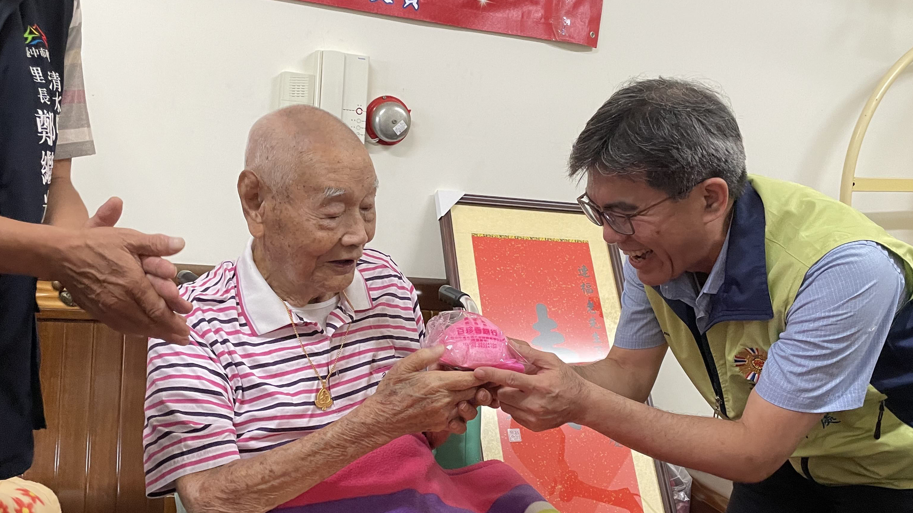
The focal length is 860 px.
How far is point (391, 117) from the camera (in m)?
2.697
